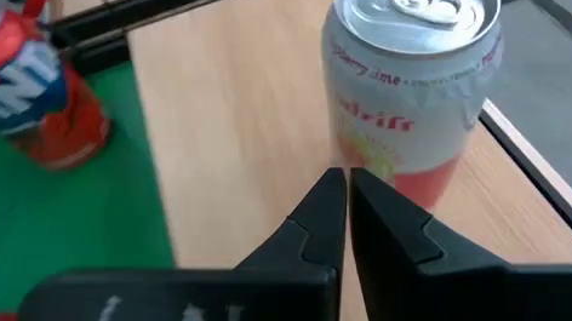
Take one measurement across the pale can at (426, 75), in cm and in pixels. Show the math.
True size ≈ 6.3 cm
Edges: (322, 35), (484, 98)
Size in the image = √((484 − 322)² + (98 − 35)²) = 174 px
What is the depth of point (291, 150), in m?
0.241
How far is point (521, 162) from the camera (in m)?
0.250
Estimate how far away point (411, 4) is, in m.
0.131
